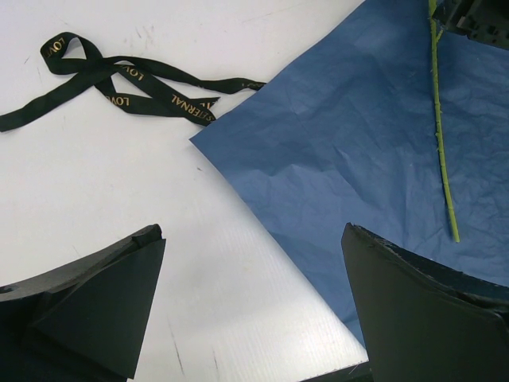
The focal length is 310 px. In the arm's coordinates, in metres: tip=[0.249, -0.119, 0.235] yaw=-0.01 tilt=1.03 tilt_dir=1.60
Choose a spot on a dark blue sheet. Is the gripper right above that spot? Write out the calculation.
Dark blue sheet: at (331, 147)
Spot straight below the gripper: (267, 237)
Gap right in the image ≈ 0.077 m
Gap up in the image ≈ 0.106 m
Image right, in the arm's axes = (cos(yaw), sin(yaw)) = (cos(-0.01), sin(-0.01)) = (1.000, -0.010)
Image up, in the arm's axes = (-sin(yaw), cos(yaw)) = (0.010, 1.000)
Move = gap right * image right + gap up * image up = 0.077 * (1.000, -0.010) + 0.106 * (0.010, 1.000) = (0.078, 0.105) m
Goal = tip + move = (0.249, -0.119) + (0.078, 0.105) = (0.327, -0.014) m
Distance to move = sqrt(0.078^2 + 0.105^2) = 0.131 m
Lined up (within 0.02 m)? 0.131 >= 0.02, so no
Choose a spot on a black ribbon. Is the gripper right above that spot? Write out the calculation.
Black ribbon: at (94, 71)
Spot straight below the gripper: (267, 237)
Gap right in the image ≈ -0.223 m
Gap up in the image ≈ 0.214 m
Image right, in the arm's axes = (cos(yaw), sin(yaw)) = (cos(-0.01), sin(-0.01)) = (1.000, -0.010)
Image up, in the arm's axes = (-sin(yaw), cos(yaw)) = (0.010, 1.000)
Move = gap right * image right + gap up * image up = -0.223 * (1.000, -0.010) + 0.214 * (0.010, 1.000) = (-0.221, 0.216) m
Goal = tip + move = (0.249, -0.119) + (-0.221, 0.216) = (0.028, 0.097) m
Distance to move = sqrt((-0.221)^2 + 0.216^2) = 0.309 m
Lined up (within 0.02 m)? 0.309 >= 0.02, so no
